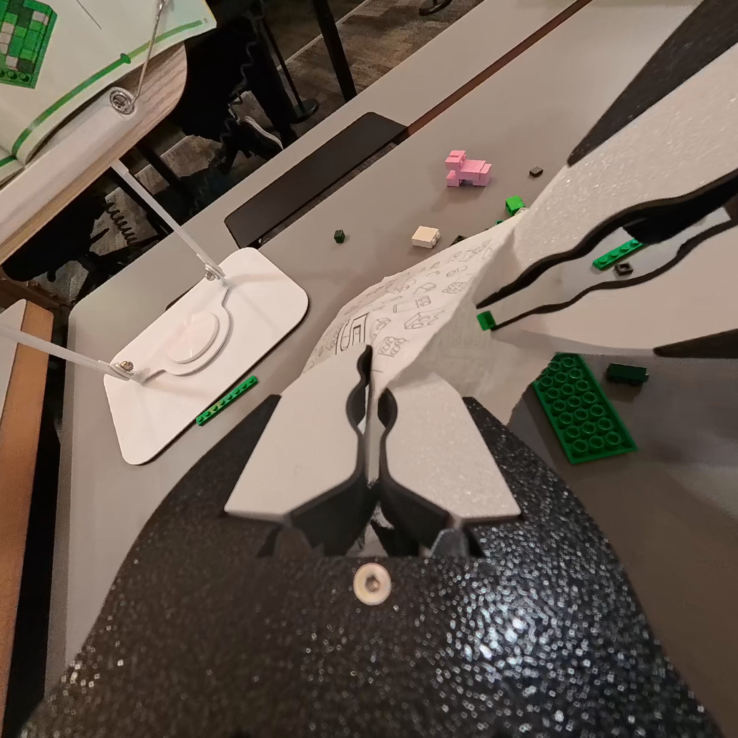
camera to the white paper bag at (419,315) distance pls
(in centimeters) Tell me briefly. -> The white paper bag at (419,315) lies at roughly 12.2 centimeters from the camera.
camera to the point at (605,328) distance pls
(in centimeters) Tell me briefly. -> The point at (605,328) lies at roughly 10.2 centimeters from the camera.
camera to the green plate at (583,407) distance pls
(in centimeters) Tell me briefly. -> The green plate at (583,407) lies at roughly 17.8 centimeters from the camera.
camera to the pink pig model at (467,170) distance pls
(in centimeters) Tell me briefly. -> The pink pig model at (467,170) lies at roughly 28.5 centimeters from the camera.
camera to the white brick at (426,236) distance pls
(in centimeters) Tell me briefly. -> The white brick at (426,236) lies at roughly 27.5 centimeters from the camera.
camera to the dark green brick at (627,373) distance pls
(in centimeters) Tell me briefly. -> The dark green brick at (627,373) lies at roughly 17.4 centimeters from the camera.
